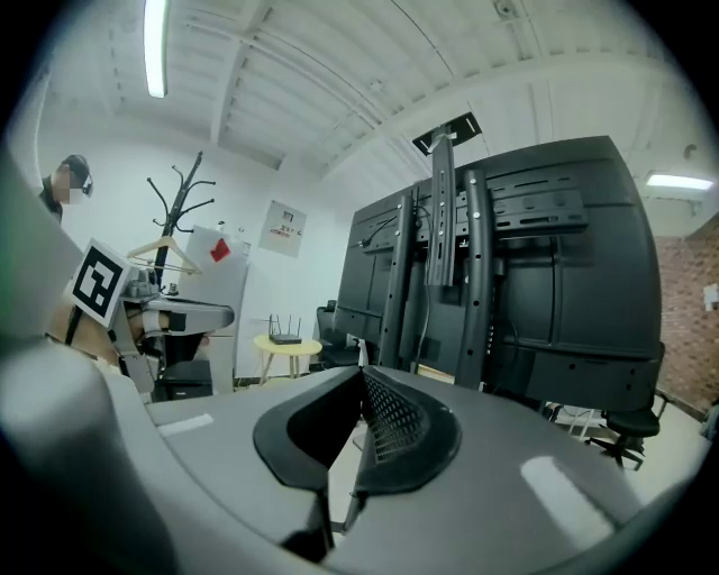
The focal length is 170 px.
Q1. Could you estimate how far the spot at pixel 448,320 is from the camera, in meters?
A1. ~0.40 metres

Q2. Is the spot at pixel 311,224 at a shallower depth than the spot at pixel 251,320? Write 1 for yes and 0 for no.
A2. 0

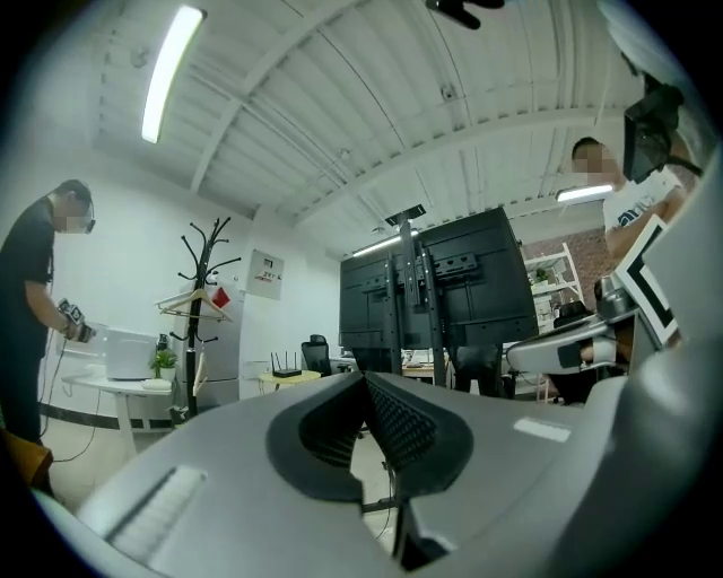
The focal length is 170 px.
Q3. Could you estimate how far the spot at pixel 214,369 is from the camera, in meters?
A3. ~1.07 metres

Q4. Is the spot at pixel 494,381 at a shallower depth than the spot at pixel 244,227? Write 1 for yes and 0 for no.
A4. 1

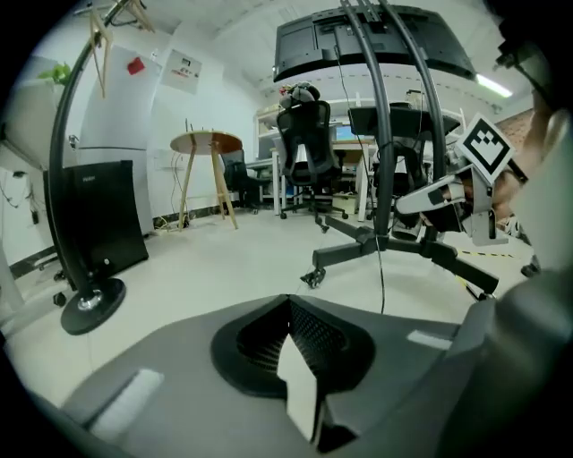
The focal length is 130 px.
Q5. Could you estimate how far the spot at pixel 246,106 is from the camera, in meters?
A5. ~2.04 metres

Q6. Is the spot at pixel 354,142 at a shallower depth than the spot at pixel 405,251? Write 1 for yes and 0 for no.
A6. 0

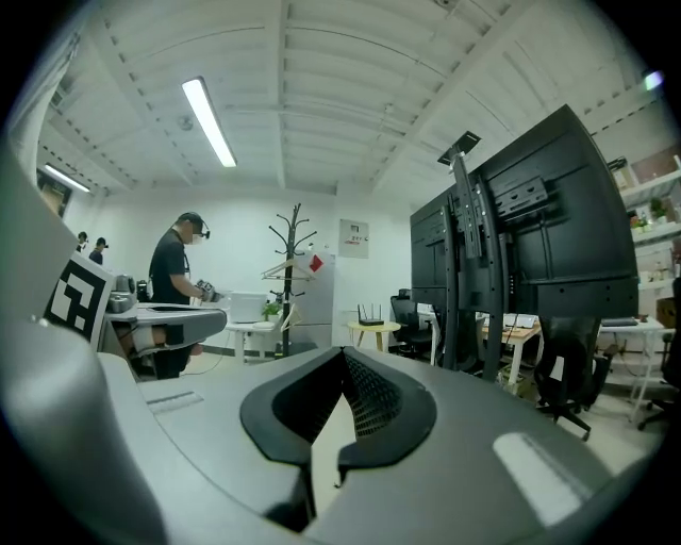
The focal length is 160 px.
Q7. Could you estimate how far the spot at pixel 461,141 is from the camera, in meters?
A7. ~0.55 metres

Q8. Is the spot at pixel 258,242 at a shallower depth than the spot at pixel 277,141? Write 1 for yes and 0 for no.
A8. 0

